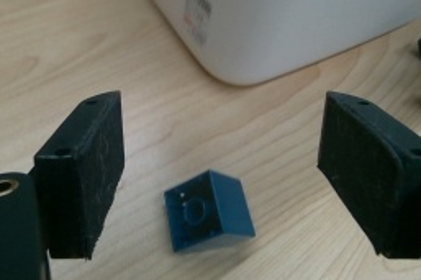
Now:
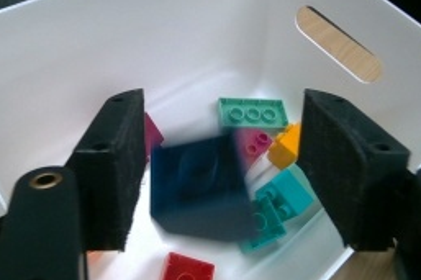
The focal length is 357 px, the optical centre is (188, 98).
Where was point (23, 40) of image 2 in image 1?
out of view
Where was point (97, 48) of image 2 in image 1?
out of view
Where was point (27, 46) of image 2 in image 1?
out of view
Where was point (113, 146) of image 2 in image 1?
on the gripper
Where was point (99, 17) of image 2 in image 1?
out of view
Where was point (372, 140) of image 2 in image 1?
on the gripper
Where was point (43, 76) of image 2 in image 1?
out of view
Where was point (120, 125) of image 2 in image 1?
on the gripper
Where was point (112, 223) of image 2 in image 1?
on the gripper
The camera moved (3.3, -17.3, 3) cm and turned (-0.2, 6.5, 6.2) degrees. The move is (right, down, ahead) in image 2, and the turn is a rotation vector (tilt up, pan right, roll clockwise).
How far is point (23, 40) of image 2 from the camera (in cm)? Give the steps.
In image 1: out of view, so can't triangulate
Estimated depth ≈ 19.2 cm
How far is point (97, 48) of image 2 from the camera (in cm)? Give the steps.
In image 1: out of view, so can't triangulate
Estimated depth ≈ 23.7 cm
